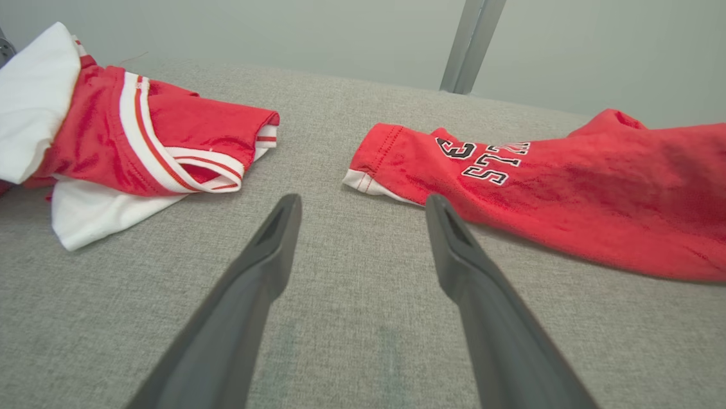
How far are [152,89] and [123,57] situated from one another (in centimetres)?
58.7

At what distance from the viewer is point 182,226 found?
181 mm

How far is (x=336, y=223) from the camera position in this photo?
196 mm

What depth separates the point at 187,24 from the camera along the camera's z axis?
585mm

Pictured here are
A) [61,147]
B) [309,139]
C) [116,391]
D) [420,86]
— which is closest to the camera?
[116,391]

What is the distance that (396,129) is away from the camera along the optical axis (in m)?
0.218

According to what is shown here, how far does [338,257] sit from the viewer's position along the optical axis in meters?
0.180

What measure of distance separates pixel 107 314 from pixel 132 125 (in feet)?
0.381

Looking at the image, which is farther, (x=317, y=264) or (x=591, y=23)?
(x=591, y=23)

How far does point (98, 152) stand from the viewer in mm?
169

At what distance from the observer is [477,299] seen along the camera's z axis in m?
0.073

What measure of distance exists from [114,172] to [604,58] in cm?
82.1

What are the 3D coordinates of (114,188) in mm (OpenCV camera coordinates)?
(-141, -9, 171)

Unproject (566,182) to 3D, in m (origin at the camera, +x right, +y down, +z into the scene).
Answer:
(0.124, -0.013, 0.193)

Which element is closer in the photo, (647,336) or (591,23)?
(647,336)

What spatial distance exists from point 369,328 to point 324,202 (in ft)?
0.278

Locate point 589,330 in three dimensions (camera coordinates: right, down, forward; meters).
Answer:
(0.121, 0.067, 0.170)

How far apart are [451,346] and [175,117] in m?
0.223

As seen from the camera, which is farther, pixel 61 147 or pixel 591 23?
pixel 591 23

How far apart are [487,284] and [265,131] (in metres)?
0.192

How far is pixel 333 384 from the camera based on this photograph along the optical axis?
140 millimetres

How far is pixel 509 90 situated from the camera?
675mm

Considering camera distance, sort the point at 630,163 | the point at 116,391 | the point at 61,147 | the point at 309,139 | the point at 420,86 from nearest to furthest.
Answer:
the point at 116,391 < the point at 61,147 < the point at 630,163 < the point at 309,139 < the point at 420,86
